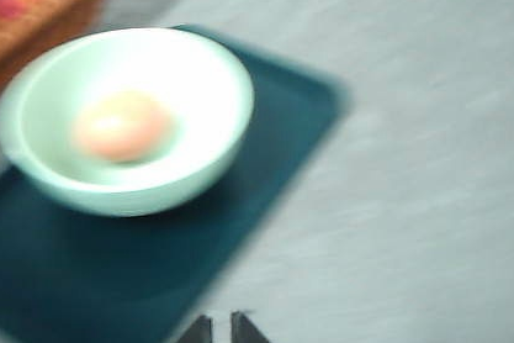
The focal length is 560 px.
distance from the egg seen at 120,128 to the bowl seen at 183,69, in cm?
about 5.8 centimetres
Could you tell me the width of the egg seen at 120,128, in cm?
about 6.2 centimetres
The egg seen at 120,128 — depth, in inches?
about 13.4 inches
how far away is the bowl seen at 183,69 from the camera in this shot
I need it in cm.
about 35.9 centimetres
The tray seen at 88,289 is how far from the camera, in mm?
about 310 millimetres
